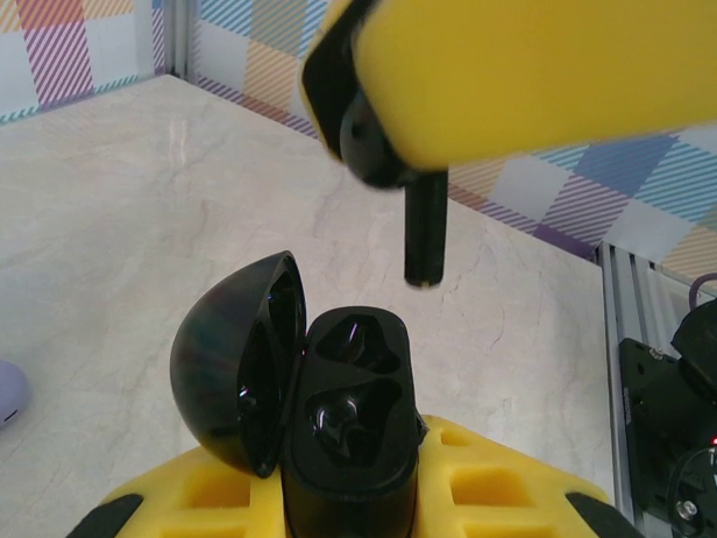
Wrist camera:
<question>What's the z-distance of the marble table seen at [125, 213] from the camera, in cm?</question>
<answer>45.0cm</answer>
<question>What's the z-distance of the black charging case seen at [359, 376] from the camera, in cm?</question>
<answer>7.8cm</answer>
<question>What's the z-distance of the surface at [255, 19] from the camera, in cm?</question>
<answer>69.8cm</answer>
